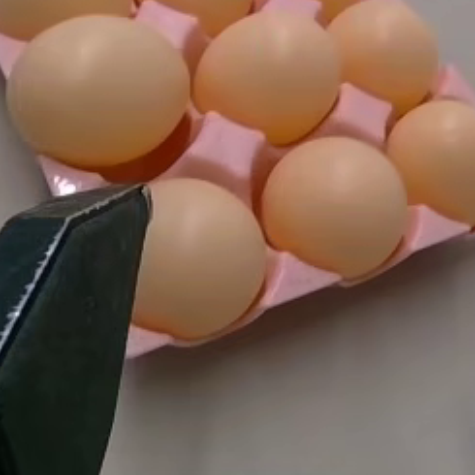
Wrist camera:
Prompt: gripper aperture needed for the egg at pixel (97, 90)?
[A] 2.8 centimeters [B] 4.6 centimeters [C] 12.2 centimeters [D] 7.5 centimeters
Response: [B]

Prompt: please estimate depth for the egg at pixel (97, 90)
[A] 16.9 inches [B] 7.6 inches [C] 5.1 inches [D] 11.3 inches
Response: [B]

